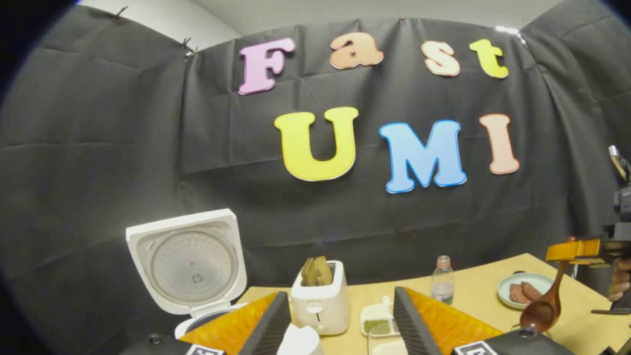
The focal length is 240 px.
Q: is the point at x=161, y=250 nearer to camera compared to the point at x=439, y=97
Reply YES or NO.
A: YES
Q: dist the point at x=161, y=250 to the point at x=512, y=250, in mm? Number only.
A: 1370
Q: what depth is the point at x=508, y=92 at
Answer in mm. Number only.
A: 829
Q: If I'm looking through this camera, how far away is the point at x=256, y=55, in mm? Number only.
A: 1021
